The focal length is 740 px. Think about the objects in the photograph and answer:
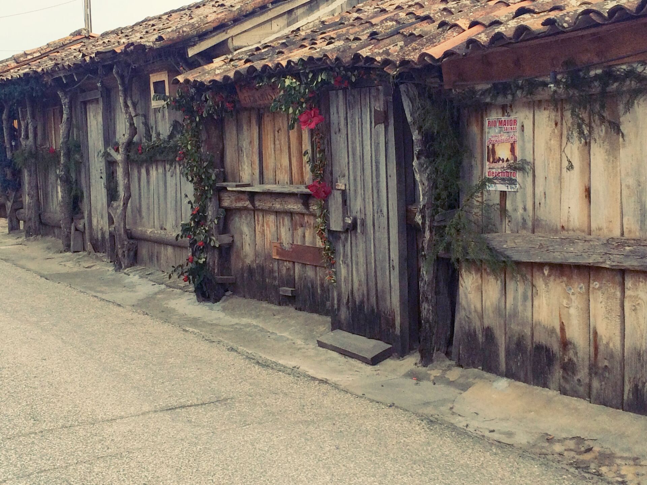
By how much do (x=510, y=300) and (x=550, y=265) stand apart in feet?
1.51

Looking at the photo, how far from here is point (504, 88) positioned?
17.7ft

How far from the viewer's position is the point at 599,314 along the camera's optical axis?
4.98 metres

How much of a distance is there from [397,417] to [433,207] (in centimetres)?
178

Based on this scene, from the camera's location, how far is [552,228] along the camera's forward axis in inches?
208

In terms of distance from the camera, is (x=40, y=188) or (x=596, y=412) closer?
(x=596, y=412)

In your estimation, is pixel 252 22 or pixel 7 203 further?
pixel 7 203

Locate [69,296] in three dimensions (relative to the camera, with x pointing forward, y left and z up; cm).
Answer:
(928, 320, -69)

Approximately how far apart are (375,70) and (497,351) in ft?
8.16

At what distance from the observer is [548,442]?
462 cm

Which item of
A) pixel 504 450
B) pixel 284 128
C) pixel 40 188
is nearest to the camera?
pixel 504 450

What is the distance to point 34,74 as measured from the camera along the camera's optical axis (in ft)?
39.8

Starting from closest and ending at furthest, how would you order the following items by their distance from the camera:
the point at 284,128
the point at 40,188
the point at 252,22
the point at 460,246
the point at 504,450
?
1. the point at 504,450
2. the point at 460,246
3. the point at 284,128
4. the point at 252,22
5. the point at 40,188

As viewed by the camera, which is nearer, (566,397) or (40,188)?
(566,397)

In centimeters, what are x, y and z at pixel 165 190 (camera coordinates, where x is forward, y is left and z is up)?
(1038, 223, 73)

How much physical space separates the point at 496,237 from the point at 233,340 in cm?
304

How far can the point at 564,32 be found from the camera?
4.70 m

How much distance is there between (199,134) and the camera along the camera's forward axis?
8.65 m

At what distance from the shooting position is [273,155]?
26.7ft

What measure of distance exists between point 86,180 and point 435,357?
8.29 metres

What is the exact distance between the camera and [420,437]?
4711mm

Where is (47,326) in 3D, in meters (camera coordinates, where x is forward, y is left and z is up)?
(7.64, 2.87, -0.87)

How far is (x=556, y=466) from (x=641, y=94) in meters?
2.36
